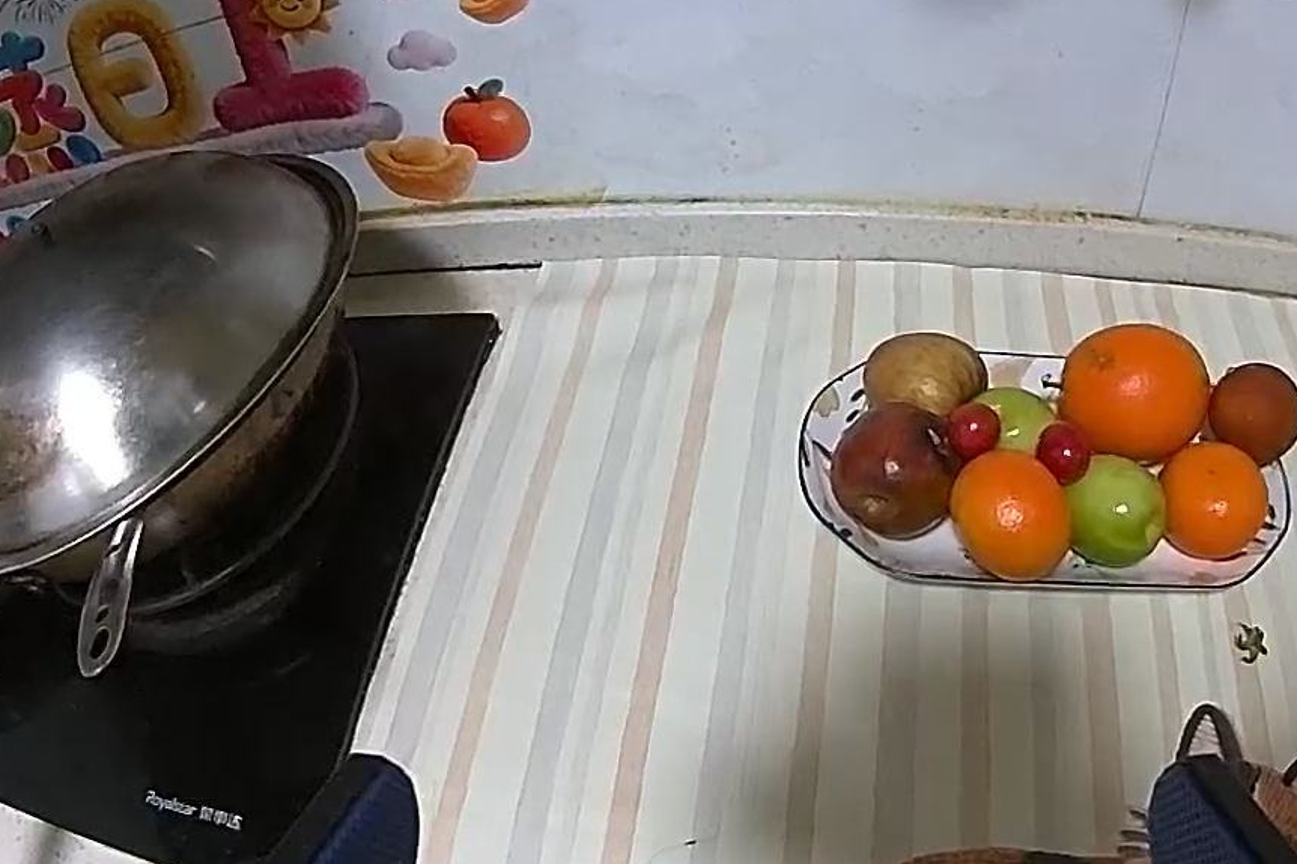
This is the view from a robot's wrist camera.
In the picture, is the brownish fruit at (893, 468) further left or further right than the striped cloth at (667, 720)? right
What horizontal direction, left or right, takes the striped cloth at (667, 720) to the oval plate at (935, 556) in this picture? right
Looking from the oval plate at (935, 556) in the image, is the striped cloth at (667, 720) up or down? down
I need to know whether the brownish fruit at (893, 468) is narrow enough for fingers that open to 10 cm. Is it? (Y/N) Y
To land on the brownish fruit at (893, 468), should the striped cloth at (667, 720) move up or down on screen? up
